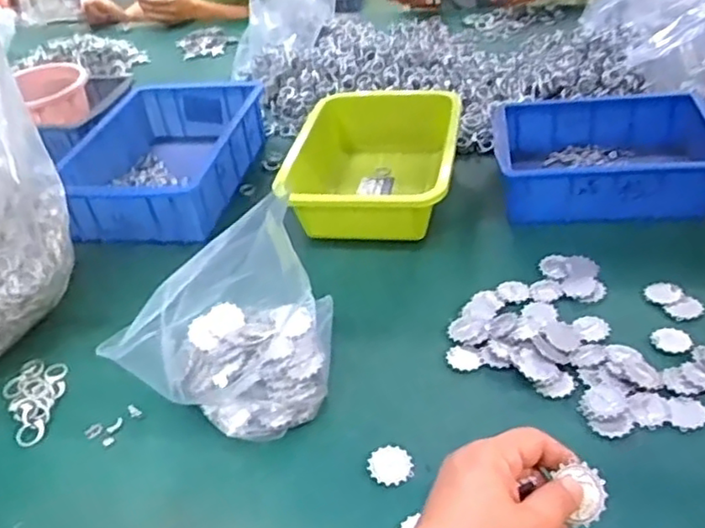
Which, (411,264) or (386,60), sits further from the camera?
(386,60)

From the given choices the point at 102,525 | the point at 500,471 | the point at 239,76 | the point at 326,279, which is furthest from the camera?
the point at 239,76

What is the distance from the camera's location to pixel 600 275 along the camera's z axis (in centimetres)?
65.8

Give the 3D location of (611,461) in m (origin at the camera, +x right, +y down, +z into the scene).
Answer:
(0.195, 0.149, 0.496)

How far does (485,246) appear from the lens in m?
0.73

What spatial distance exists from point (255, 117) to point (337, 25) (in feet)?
0.99

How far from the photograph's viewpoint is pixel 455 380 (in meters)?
0.58

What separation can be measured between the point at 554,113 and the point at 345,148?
0.28m

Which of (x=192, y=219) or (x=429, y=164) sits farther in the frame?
(x=429, y=164)

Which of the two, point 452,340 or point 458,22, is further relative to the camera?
point 458,22

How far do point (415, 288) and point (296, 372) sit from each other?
0.18 metres

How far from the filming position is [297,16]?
1183 millimetres

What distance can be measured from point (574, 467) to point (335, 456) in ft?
0.71

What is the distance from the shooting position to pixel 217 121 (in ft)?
3.22

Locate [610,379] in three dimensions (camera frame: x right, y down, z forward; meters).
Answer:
(0.216, 0.097, 0.554)

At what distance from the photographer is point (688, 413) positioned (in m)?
0.53

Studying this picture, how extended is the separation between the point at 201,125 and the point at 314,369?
1.860ft

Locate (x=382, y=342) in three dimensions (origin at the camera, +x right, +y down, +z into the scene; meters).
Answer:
(0.029, 0.075, 0.625)

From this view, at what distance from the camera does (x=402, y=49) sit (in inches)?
38.24

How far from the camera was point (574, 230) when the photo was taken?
2.427ft

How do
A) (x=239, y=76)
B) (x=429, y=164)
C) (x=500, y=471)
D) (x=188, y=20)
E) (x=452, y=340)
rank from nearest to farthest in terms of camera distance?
(x=500, y=471), (x=452, y=340), (x=429, y=164), (x=239, y=76), (x=188, y=20)

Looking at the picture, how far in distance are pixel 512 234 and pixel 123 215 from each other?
453 millimetres

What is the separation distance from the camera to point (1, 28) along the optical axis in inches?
52.85
